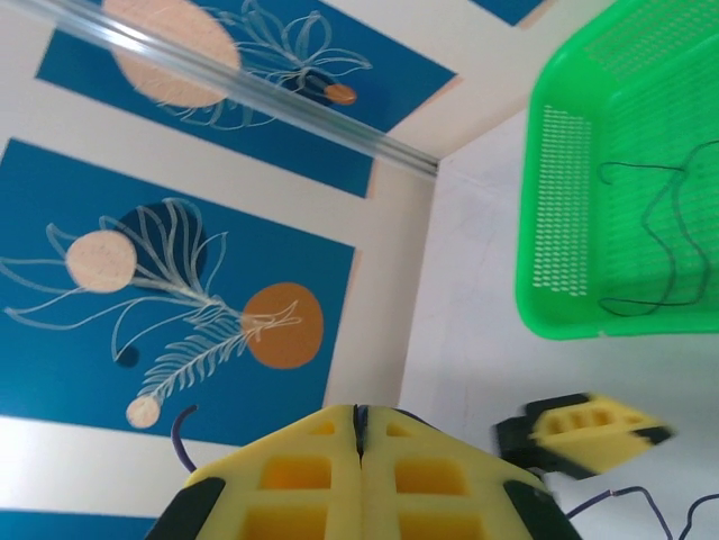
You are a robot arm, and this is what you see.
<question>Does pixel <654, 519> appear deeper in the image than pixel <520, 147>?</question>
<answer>no</answer>
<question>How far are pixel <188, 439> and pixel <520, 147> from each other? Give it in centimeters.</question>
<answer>roughly 73.3 cm</answer>
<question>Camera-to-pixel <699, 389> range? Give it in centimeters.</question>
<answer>roughly 39.4 cm</answer>
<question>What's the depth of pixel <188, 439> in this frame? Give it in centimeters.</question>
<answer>roughly 73.6 cm</answer>
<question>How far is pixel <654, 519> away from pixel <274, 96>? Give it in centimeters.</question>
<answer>roughly 84.3 cm</answer>
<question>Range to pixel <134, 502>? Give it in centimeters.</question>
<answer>roughly 69.3 cm</answer>
